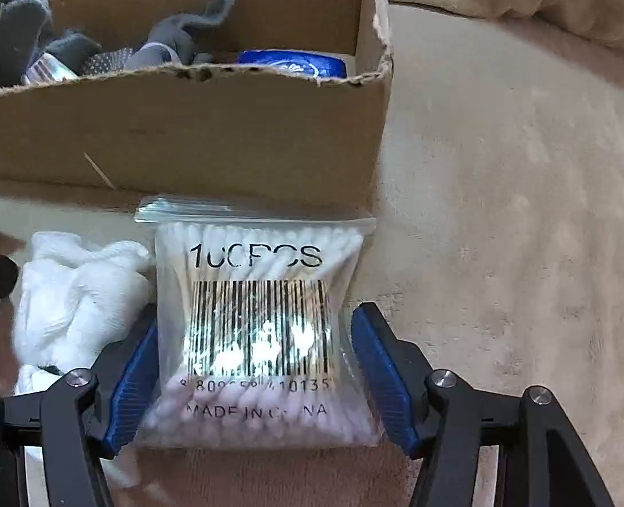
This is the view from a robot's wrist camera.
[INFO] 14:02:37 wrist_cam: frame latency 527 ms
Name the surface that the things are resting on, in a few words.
A soft, beige-pink fabric surface

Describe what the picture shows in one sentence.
Two black gripper fingers with blue pads sit on either side of a clear zip bag of cotton swabs, with a white cloth to the left and an open cardboard box behind it.

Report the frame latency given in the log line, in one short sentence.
The frame latency is 527 ms.

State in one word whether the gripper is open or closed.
Open

farther from camera: the spot at (74, 413) or the spot at (154, 102)?
spot at (154, 102)

Camera distance of the spot at (346, 398)? I need it in cm. Just the number.
10.2

